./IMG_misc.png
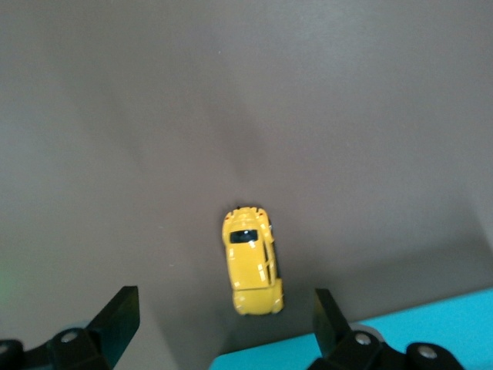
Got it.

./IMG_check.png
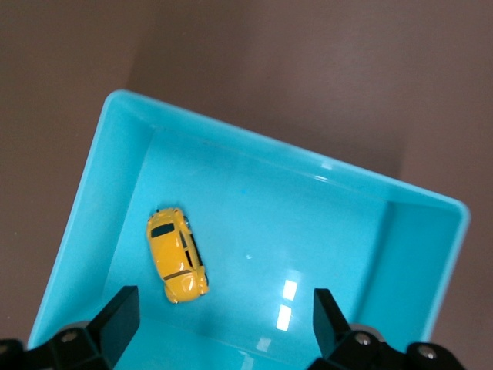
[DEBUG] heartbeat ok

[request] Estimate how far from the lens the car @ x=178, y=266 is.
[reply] around 31.3 cm
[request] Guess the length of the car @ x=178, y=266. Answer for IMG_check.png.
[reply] around 10.3 cm
